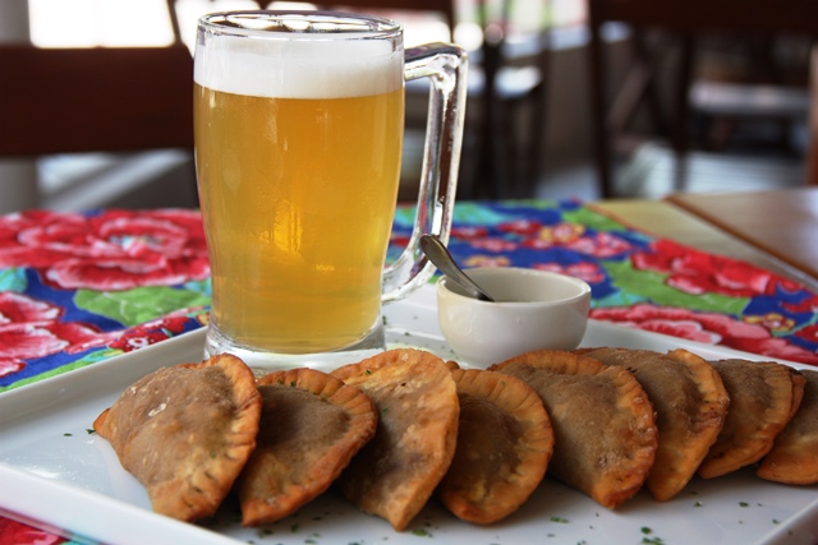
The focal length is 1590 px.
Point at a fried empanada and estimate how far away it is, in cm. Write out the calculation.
Pixel: (401, 433)
Edge pixels: (393, 526), (413, 350)
Apparent size = √((413 − 393)² + (526 − 350)²) = 177 px
Actual size ≈ 5.9 cm
Depth = focal length × actual size / apparent size = 1590 × 5.9 / 177 = 53.0 cm
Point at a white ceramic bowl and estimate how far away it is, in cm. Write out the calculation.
Pixel: (513, 314)
Edge pixels: (440, 322), (589, 305)
Apparent size = √((589 − 440)² + (322 − 305)²) = 150 px
Actual size ≈ 6.2 cm
Depth = focal length × actual size / apparent size = 1590 × 6.2 / 150 = 65.7 cm
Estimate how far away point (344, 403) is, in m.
0.550
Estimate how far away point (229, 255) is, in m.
0.654
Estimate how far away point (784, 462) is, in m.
0.552
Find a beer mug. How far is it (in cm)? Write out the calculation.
Pixel: (315, 178)
Edge pixels: (297, 364), (327, 12)
Apparent size = √((327 − 297)² + (364 − 12)²) = 353 px
Actual size ≈ 14.3 cm
Depth = focal length × actual size / apparent size = 1590 × 14.3 / 353 = 64.4 cm
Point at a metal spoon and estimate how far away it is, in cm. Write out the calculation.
Pixel: (450, 266)
Edge pixels: (421, 236), (492, 300)
Apparent size = √((492 − 421)² + (300 − 236)²) = 96 px
Actual size ≈ 4.1 cm
Depth = focal length × actual size / apparent size = 1590 × 4.1 / 96 = 67.9 cm
